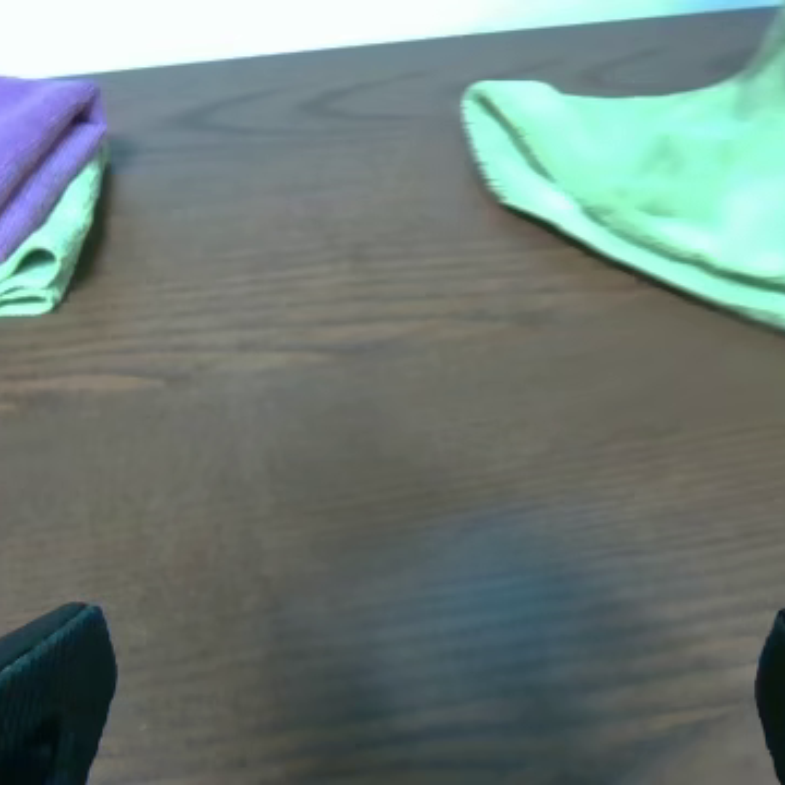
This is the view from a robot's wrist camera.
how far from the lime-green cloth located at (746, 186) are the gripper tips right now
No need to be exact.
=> 314 millimeters
